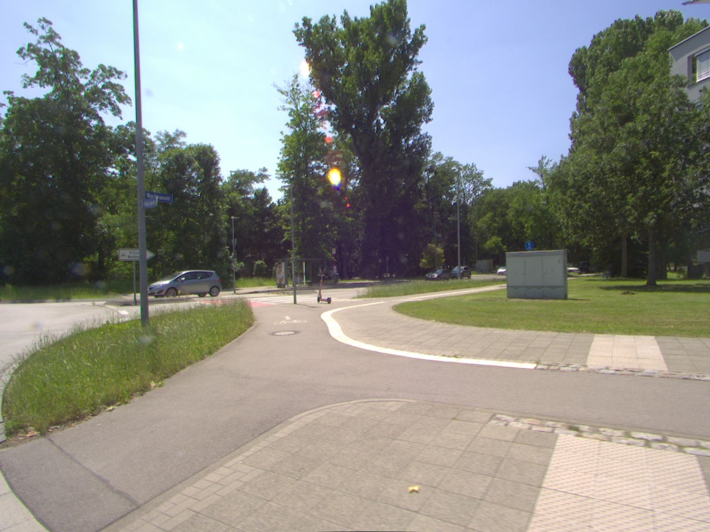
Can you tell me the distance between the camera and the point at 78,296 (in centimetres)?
2470

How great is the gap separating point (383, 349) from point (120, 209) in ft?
135

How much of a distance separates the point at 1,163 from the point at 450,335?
3908cm

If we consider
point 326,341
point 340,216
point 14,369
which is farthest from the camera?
point 340,216

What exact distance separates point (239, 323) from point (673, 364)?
27.1ft

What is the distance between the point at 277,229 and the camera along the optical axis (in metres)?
59.1

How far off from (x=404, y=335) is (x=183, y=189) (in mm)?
33964

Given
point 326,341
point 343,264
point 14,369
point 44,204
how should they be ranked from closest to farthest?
point 14,369 < point 326,341 < point 44,204 < point 343,264

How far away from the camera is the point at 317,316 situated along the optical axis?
1327 centimetres

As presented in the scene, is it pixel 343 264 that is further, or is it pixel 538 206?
pixel 343 264

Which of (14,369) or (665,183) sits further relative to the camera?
(665,183)

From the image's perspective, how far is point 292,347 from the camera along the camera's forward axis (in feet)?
26.7

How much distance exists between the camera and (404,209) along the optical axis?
58815 mm

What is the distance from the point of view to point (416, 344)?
25.4 feet

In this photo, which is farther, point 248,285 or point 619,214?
point 248,285

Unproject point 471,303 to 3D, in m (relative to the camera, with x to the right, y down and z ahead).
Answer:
(4.11, 1.26, 15.28)

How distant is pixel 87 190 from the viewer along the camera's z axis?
118 feet

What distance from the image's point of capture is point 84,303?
67.2 ft

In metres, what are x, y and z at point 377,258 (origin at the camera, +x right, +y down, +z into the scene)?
(2.80, -0.91, 53.79)

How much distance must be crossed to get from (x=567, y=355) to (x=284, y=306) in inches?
533

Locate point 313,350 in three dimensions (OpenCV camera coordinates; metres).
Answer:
(-0.72, 1.44, 7.69)

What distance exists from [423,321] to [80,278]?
124 feet

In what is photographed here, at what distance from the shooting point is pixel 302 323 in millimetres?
11537
